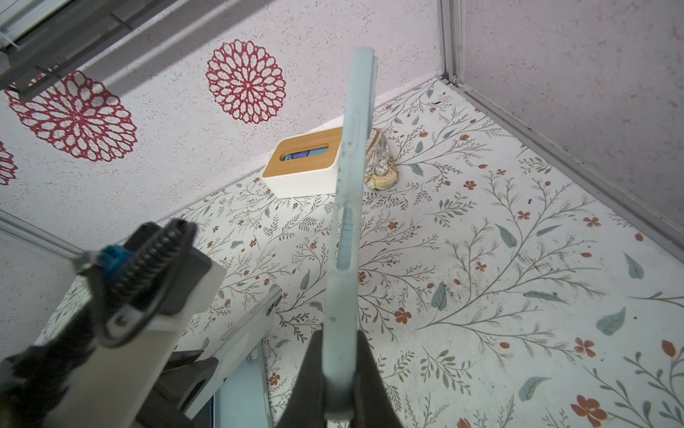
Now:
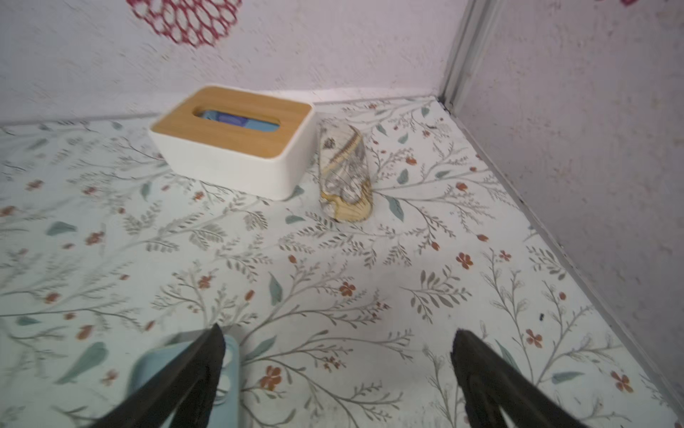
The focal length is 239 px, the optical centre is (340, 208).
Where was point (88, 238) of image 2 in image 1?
[250, 243]
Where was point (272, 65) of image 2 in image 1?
[313, 110]
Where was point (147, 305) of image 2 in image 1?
[289, 263]
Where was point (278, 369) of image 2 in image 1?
[363, 272]
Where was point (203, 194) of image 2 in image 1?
[297, 203]
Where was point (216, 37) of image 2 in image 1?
[277, 110]
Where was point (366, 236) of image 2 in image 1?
[399, 193]
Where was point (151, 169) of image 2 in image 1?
[266, 201]
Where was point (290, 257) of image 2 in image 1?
hidden
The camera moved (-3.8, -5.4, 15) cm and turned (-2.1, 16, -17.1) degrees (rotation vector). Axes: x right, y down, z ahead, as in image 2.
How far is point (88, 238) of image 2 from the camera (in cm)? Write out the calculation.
Same point in image 1: (250, 243)
Lens distortion: small
Without the rotation = (250, 243) rotated by (2.1, -16, 17.1) degrees = (157, 196)
Parallax in x = 157 - 88 = 69 px
Pixels from centre = 157 - 340 = -183 px
Depth = (focal length × move right - pixels from centre × move ahead) / parallax = (239 × (-3.8) - (-183) × 15) / 69 = (-908.2 - (-2745)) / 69 = 1836.8 / 69 = 26.6 cm
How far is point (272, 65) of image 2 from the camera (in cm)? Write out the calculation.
Same point in image 1: (313, 110)
Lens distortion: small, but non-square pixels can throw off triangulation
Depth ≈ 42.9 cm
